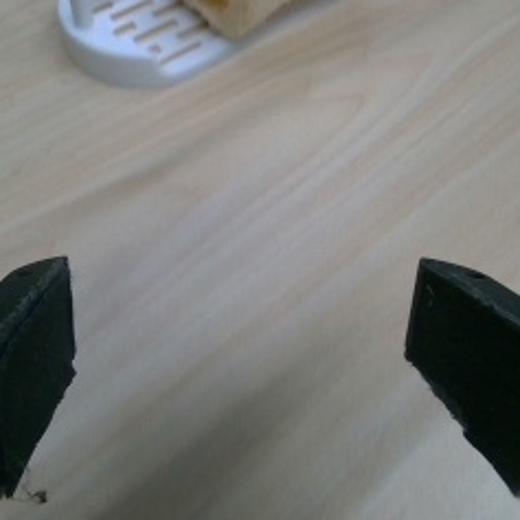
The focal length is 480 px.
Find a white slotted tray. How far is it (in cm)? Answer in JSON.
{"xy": [156, 51], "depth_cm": 19.7}
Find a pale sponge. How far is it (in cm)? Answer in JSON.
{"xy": [242, 18], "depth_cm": 19.2}
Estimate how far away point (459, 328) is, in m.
0.084
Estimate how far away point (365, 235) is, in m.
0.161
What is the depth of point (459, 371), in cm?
8.4
